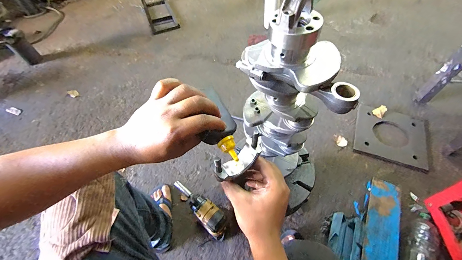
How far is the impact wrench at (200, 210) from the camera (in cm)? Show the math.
Opposite edges: (175, 181), (224, 238)
Physical span across the view ≈ 27.1 cm
Span in pixels = √((224 - 175)² + (238 - 181)²) = 75 px
Focal length ≈ 210 px
Depth = focal length × physical span / span in pixels = 210 × 27.1 / 75 = 75.9 cm
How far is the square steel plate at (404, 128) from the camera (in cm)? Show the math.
Opposite edges: (355, 125), (427, 146)
Physical span across the view ≈ 36.0 cm
Span in pixels = √((427 - 355)² + (146 - 125)²) = 75 px
Depth = focal length × physical span / span in pixels = 210 × 36.0 / 75 = 100.8 cm
